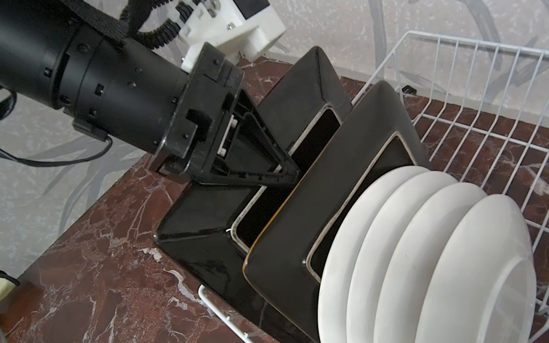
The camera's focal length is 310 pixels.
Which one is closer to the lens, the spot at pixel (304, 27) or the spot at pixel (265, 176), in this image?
The spot at pixel (265, 176).
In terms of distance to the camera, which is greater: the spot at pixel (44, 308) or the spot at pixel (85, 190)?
The spot at pixel (85, 190).
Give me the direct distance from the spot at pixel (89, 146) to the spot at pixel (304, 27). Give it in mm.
505 mm.
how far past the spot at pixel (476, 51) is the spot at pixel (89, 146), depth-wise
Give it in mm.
230 mm.
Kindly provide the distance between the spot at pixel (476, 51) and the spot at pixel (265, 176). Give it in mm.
434 mm.
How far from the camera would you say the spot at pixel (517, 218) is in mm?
225 mm.
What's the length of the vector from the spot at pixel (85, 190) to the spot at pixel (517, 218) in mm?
769 mm.
